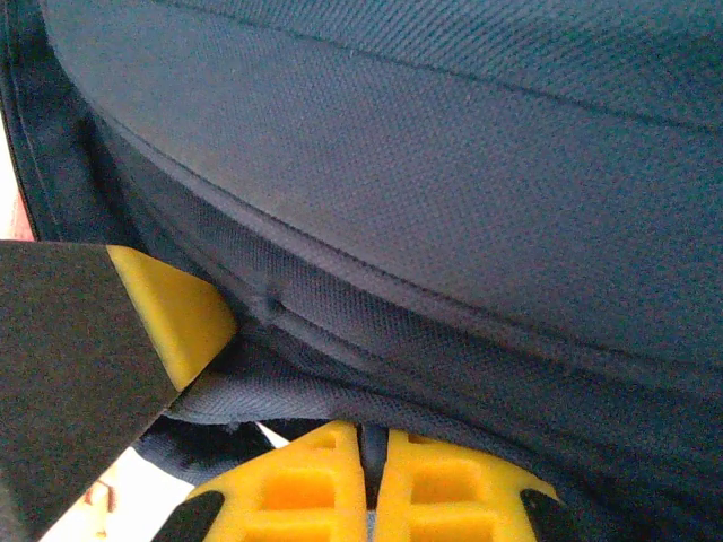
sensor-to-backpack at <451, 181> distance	62 millimetres
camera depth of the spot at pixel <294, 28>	72 millimetres
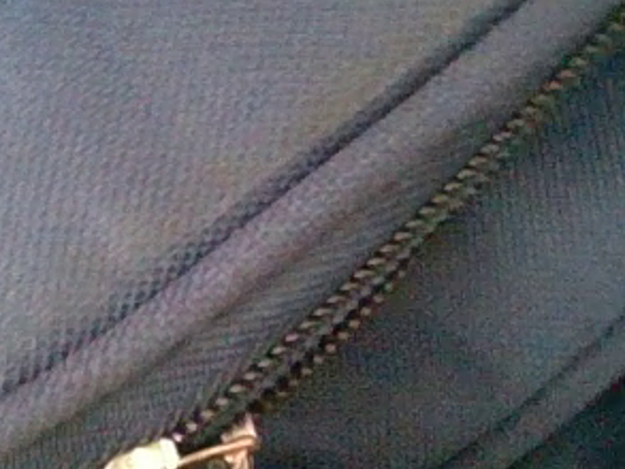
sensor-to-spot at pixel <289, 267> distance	76 millimetres
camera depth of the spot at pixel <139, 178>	75 millimetres
